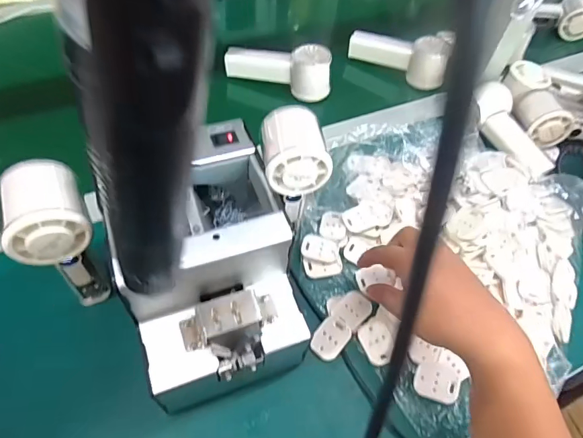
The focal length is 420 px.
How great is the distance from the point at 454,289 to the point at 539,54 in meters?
0.847

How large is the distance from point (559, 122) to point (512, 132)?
55 mm

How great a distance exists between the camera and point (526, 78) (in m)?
0.563

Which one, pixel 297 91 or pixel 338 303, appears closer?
pixel 338 303

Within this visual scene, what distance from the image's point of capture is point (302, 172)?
356 mm

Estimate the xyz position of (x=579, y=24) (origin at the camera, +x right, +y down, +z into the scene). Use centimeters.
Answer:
(48.5, -32.8, 71.1)

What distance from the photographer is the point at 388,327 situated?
1.329 feet

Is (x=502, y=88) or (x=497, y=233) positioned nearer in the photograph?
(x=497, y=233)

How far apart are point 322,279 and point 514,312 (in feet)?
0.631

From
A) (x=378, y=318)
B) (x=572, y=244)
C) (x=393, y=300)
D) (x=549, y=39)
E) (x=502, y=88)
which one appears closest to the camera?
(x=393, y=300)

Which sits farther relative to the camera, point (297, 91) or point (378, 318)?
point (297, 91)

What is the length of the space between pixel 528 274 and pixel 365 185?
20.0 cm

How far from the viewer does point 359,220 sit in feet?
1.557

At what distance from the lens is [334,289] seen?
436 mm

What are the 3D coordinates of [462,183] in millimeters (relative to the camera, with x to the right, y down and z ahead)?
(197, -41, 486)

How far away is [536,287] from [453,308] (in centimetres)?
19.7

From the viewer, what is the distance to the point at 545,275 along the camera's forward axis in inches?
17.69

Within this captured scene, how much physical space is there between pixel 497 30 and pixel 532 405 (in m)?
0.433

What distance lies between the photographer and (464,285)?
0.317 m

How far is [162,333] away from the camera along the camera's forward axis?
0.313 m

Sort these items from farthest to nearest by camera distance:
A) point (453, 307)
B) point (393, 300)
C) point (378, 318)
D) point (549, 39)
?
point (549, 39) → point (378, 318) → point (393, 300) → point (453, 307)

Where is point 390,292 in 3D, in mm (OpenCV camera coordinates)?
(90, 67, 382)

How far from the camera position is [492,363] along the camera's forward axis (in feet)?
0.969
